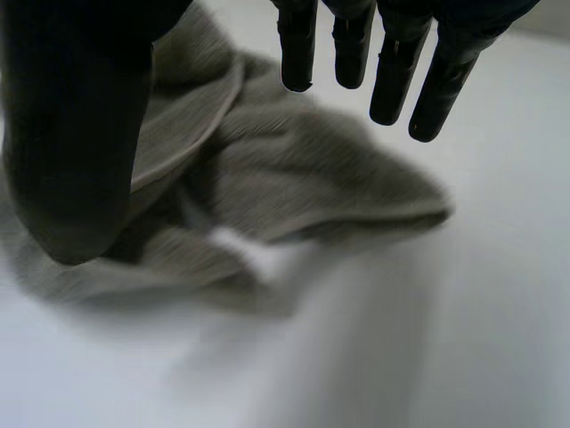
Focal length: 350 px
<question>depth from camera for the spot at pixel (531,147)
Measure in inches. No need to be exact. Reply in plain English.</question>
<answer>The depth of the spot at pixel (531,147) is 14 in.</answer>
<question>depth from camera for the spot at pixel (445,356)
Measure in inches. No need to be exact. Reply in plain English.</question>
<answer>The depth of the spot at pixel (445,356) is 10 in.</answer>
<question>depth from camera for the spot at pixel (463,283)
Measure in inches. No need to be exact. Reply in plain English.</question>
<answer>The depth of the spot at pixel (463,283) is 11 in.</answer>
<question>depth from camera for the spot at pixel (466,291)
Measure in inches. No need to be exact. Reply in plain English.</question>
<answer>The depth of the spot at pixel (466,291) is 11 in.</answer>
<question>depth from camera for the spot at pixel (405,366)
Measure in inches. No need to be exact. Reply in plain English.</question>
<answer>The depth of the spot at pixel (405,366) is 10 in.</answer>
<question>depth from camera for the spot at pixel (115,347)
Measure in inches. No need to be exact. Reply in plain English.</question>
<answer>The depth of the spot at pixel (115,347) is 11 in.</answer>
